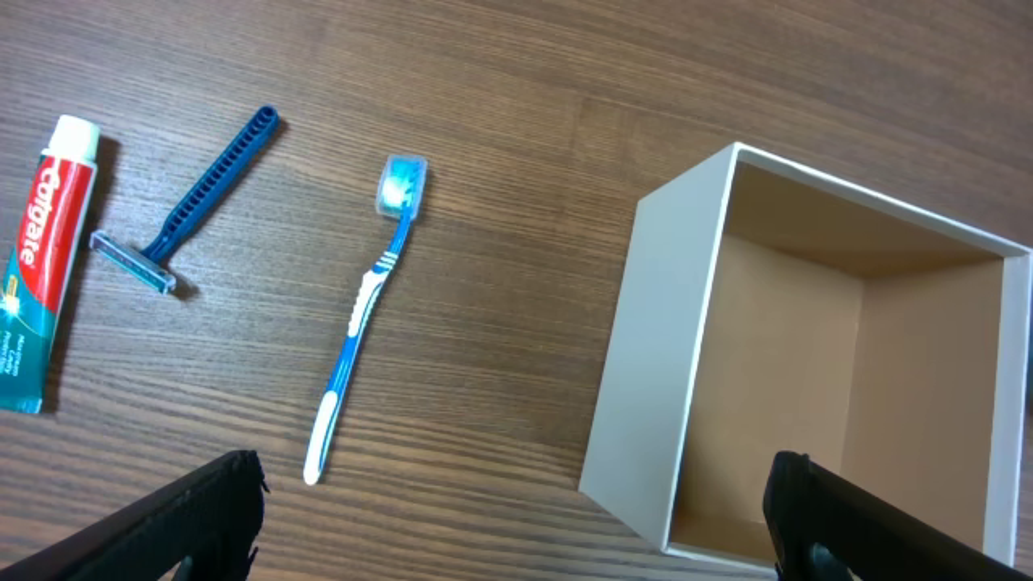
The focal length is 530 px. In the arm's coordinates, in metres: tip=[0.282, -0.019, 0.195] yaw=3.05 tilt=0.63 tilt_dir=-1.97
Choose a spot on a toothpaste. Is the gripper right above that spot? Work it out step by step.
Toothpaste: pixel (34, 283)
Where the gripper would land: (435, 400)
Offset right in the picture ≈ -0.192 m
Offset up in the picture ≈ 0.056 m
Picture right, in the arm's axes = (cos(yaw), sin(yaw)) = (cos(3.05), sin(3.05)) = (-0.996, 0.091)
Picture up, in the arm's axes = (-sin(yaw), cos(yaw)) = (-0.091, -0.996)
Move = offset right × picture right + offset up × picture up = -0.192 × (-0.996, 0.091) + 0.056 × (-0.091, -0.996) = (0.186, -0.073) m
Target = tip + move = (0.282, -0.019) + (0.186, -0.073) = (0.468, -0.092) m
Distance to move = √(0.186² + (-0.073)²) = 0.200 m
Lined up (within 0.02 m)? 0.200 ≥ 0.02, so no
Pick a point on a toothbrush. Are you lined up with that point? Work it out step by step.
Toothbrush: pixel (404, 178)
Where the gripper would land: (435, 400)
Offset right in the picture ≈ -0.022 m
Offset up in the picture ≈ 0.123 m
Picture right, in the arm's axes = (cos(yaw), sin(yaw)) = (cos(3.05), sin(3.05)) = (-0.996, 0.091)
Picture up, in the arm's axes = (-sin(yaw), cos(yaw)) = (-0.091, -0.996)
Move = offset right × picture right + offset up × picture up = -0.022 × (-0.996, 0.091) + 0.123 × (-0.091, -0.996) = (0.011, -0.125) m
Target = tip + move = (0.282, -0.019) + (0.011, -0.125) = (0.293, -0.144) m
Distance to move = √(0.011² + (-0.125)²) = 0.125 m
Lined up (within 0.02 m)? 0.125 ≥ 0.02, so no
